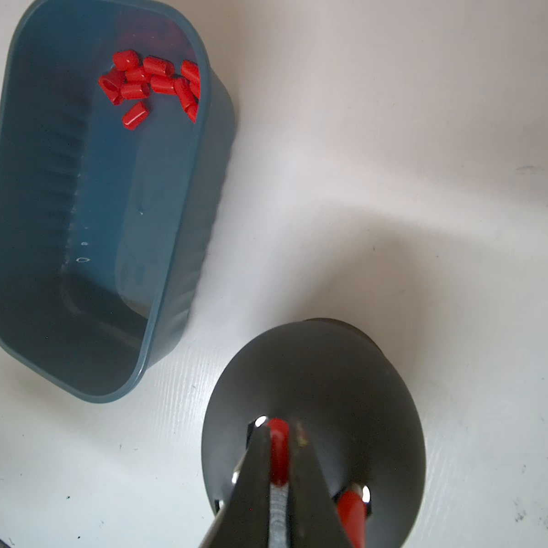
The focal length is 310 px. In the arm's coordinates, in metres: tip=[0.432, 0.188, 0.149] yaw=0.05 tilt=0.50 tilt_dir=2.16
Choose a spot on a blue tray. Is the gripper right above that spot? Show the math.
Blue tray: pixel (104, 197)
Spot straight below the gripper: (305, 381)
Offset right in the image ≈ -0.205 m
Offset up in the image ≈ 0.103 m
Image right, in the arm's axes = (cos(yaw), sin(yaw)) = (cos(0.05), sin(0.05)) = (0.999, 0.050)
Image up, in the arm's axes = (-sin(yaw), cos(yaw)) = (-0.050, 0.999)
Move = offset right × image right + offset up × image up = -0.205 × (0.999, 0.050) + 0.103 × (-0.050, 0.999) = (-0.210, 0.093) m
New position = tip + move = (0.432, 0.188) + (-0.210, 0.093) = (0.222, 0.281) m
Distance to move = √((-0.210)² + 0.093²) = 0.230 m
Lined up (within 0.02 m)? 0.230 ≥ 0.02, so no
